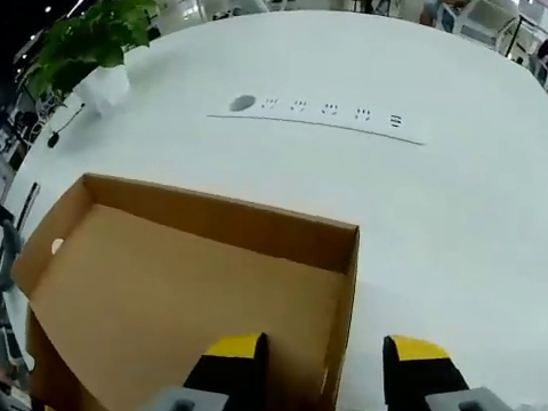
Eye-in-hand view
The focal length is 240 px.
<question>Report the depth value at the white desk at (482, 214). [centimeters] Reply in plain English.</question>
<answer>Relative to the camera, the white desk at (482, 214) sits at a depth of 17.9 cm.</answer>
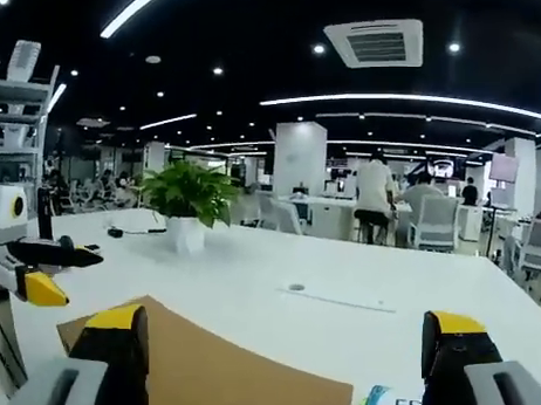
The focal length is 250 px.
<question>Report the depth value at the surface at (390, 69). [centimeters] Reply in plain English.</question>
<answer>Relative to the camera, the surface at (390, 69) sits at a depth of 284.4 cm.</answer>
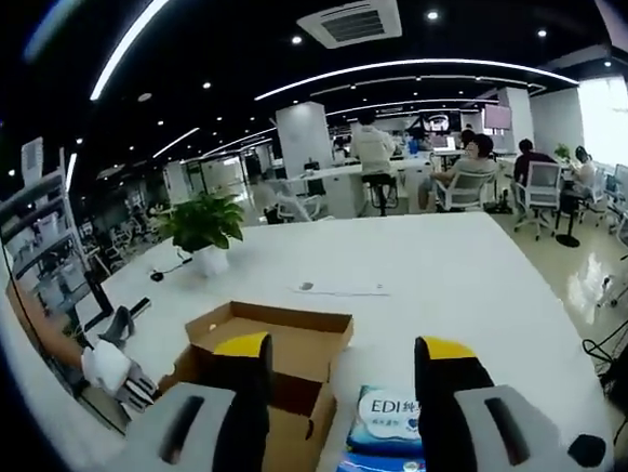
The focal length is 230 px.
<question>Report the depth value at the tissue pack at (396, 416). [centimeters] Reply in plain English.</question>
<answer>Relative to the camera, the tissue pack at (396, 416) sits at a depth of 20.6 cm.</answer>
